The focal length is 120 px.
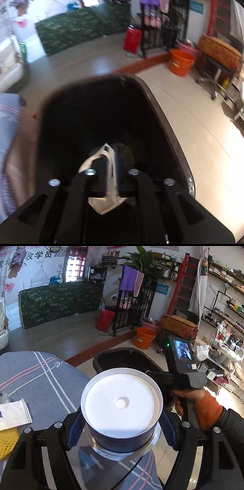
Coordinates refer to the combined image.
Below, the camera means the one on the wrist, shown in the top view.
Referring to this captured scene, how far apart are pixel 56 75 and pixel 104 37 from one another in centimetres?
128.8

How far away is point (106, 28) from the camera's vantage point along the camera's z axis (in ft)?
5.382

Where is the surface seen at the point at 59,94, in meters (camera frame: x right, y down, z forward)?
(-0.130, -0.058, 0.212)

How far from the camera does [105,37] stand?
1700mm

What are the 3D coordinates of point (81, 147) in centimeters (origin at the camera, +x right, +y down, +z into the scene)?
(-12.8, 8.3, 34.7)

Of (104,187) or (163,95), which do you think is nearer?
(104,187)

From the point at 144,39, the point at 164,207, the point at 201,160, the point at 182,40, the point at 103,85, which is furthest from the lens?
the point at 182,40

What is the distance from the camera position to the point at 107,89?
23.6cm

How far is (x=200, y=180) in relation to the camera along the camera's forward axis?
0.579 meters

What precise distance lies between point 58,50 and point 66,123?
195.0 cm

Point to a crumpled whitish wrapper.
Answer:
(103, 206)

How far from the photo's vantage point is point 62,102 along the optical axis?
22.6 centimetres

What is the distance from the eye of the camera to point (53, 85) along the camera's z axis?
964 millimetres

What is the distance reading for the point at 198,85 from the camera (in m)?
1.079

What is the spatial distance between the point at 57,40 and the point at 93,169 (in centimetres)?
212.6

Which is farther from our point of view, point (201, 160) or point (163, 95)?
point (163, 95)

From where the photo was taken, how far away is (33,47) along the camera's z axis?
1.364 metres

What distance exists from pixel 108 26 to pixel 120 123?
2259 millimetres
